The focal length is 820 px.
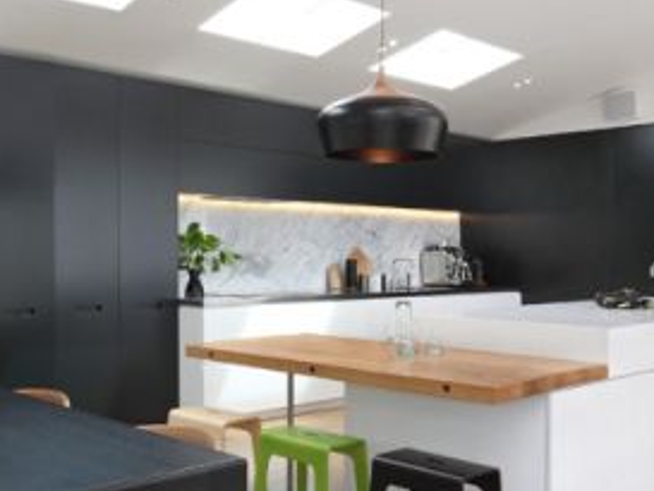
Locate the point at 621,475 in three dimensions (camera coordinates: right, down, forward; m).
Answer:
(1.27, 1.02, 3.85)

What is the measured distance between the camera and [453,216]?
8734 mm

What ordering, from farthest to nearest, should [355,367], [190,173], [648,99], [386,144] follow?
[648,99], [190,173], [355,367], [386,144]

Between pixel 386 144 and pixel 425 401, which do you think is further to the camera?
pixel 425 401

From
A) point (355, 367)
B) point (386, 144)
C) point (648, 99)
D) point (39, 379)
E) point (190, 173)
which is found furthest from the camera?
point (648, 99)

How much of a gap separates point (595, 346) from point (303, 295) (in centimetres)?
292

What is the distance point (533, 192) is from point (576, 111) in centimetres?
83

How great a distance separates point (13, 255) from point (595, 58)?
16.4ft

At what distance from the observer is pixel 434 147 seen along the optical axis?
9.38 feet

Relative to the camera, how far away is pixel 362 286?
736 centimetres

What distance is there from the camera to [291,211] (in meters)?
7.03

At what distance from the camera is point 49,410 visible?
218 cm

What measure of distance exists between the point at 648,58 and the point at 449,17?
2463mm

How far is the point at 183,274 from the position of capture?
6164mm

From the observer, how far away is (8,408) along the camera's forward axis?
219 cm

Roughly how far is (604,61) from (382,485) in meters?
5.11

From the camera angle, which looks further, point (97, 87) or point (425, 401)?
point (97, 87)

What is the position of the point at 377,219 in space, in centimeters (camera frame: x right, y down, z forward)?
(44, -24, 795)

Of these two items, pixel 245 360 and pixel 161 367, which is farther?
pixel 161 367

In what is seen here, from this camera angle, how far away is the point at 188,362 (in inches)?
217

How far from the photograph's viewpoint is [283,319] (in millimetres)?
5944

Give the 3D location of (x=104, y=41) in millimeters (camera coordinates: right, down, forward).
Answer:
(-1365, -1252, 4895)

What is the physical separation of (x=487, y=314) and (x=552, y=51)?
3325 mm
